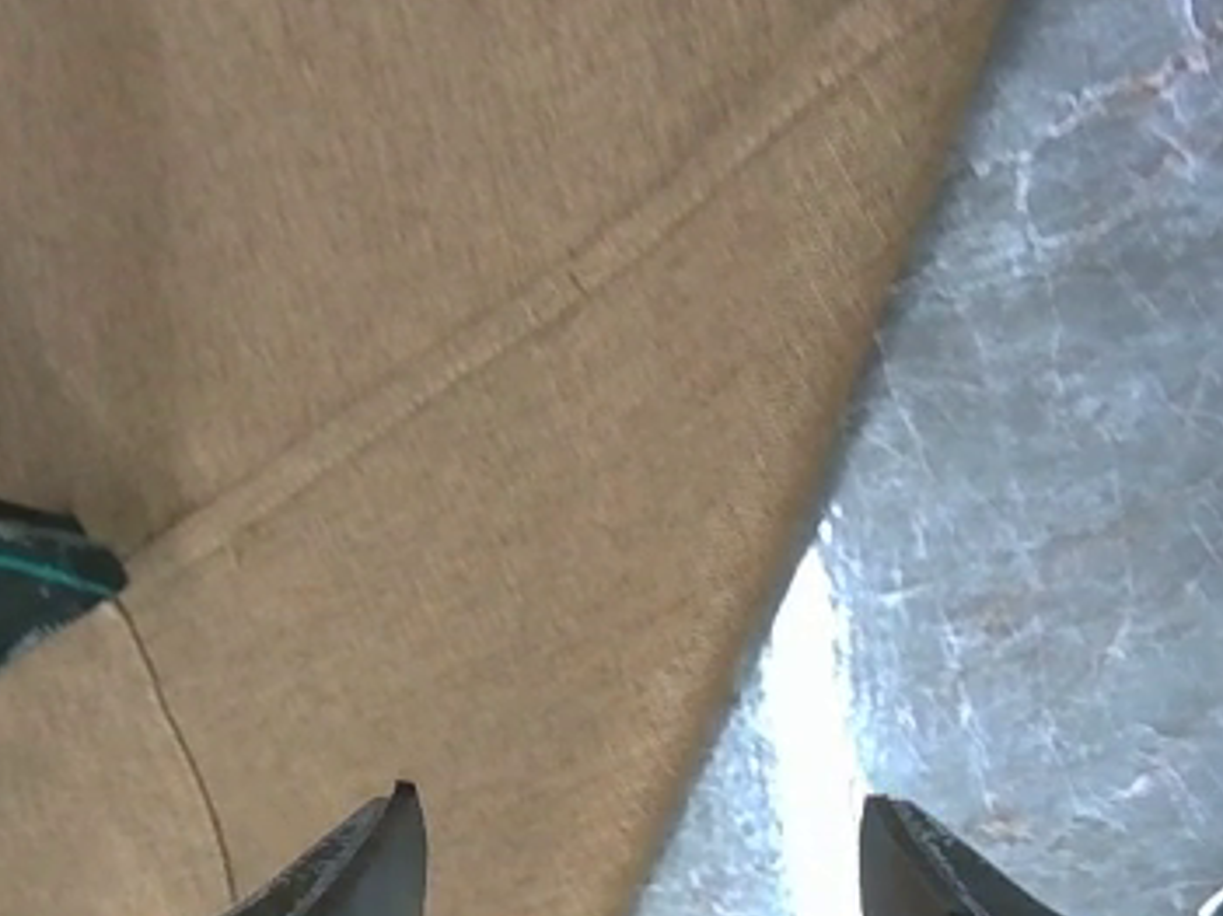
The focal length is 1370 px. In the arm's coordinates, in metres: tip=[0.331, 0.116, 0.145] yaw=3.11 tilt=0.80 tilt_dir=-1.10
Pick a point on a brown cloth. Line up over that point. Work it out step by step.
Brown cloth: pixel (379, 204)
Where the gripper would land: (943, 636)
Error right in the image ≈ -0.127 m
Error up in the image ≈ 0.087 m
Image right, in the arm's axes = (cos(yaw), sin(yaw)) = (cos(3.11), sin(3.11)) = (-1.000, 0.032)
Image up, in the arm's axes = (-sin(yaw), cos(yaw)) = (-0.032, -1.000)
Move = error right × image right + error up × image up = -0.127 × (-1.000, 0.032) + 0.087 × (-0.032, -1.000) = (0.124, -0.091) m
Target = tip + move = (0.331, 0.116) + (0.124, -0.091) = (0.455, 0.025) m
Length of the move = √(0.124² + (-0.091)²) = 0.154 m
Lined up before moving (within 0.02 m)? 0.154 ≥ 0.02, so no
